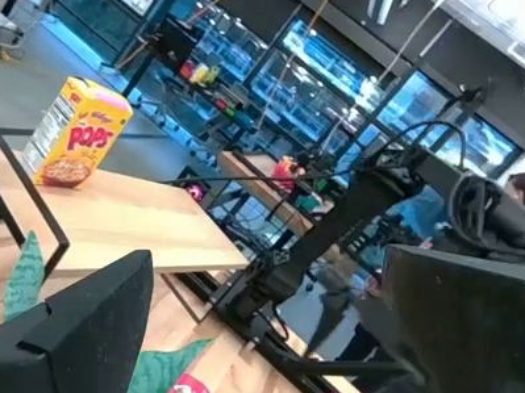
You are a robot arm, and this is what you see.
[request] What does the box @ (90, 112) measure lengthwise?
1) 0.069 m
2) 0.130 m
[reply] 2
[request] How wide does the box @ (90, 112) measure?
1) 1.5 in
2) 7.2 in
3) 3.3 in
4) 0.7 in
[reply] 3
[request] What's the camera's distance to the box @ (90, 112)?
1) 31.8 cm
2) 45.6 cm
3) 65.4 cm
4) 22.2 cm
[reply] 2
